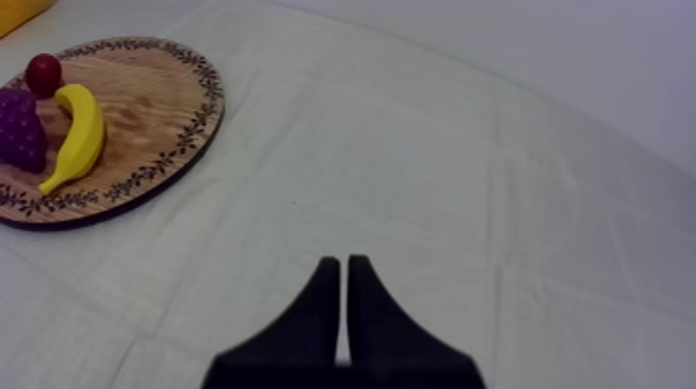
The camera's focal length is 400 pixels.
Work out which of the surface at (544,299) and the surface at (409,358) is closer to the camera.
surface at (409,358)
Order the bench near (467,155) and the surface at (194,159) by distance to the camera: which is closest?
surface at (194,159)
Please tell me the depth of the surface at (342,17) as seen from the camera. In m, please. Leave out the unit.
0.599
which one closer to camera, the surface at (354,234) or the surface at (110,43)?
surface at (354,234)
Find out if the surface at (229,343) is farther than 0.2 meters from the camera
Yes or no?
Yes.
What's the distance between the bench near (467,155) and the surface at (229,343)? In m, please. Leave out the unit.
0.322
